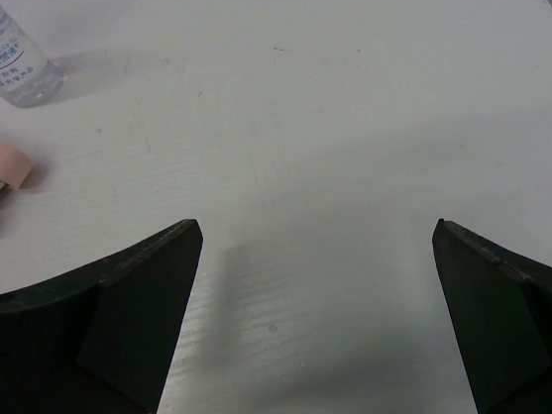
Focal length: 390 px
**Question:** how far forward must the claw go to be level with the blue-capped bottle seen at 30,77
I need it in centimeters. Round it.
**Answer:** 9 centimeters

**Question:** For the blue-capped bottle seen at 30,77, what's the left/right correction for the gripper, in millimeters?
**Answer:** 149 millimeters left

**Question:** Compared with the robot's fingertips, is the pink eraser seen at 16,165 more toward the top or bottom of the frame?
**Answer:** top

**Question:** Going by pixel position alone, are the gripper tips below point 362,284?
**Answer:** no

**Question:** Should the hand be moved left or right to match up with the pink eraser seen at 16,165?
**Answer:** left

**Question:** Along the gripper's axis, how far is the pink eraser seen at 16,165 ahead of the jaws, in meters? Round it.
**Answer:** 0.04 meters

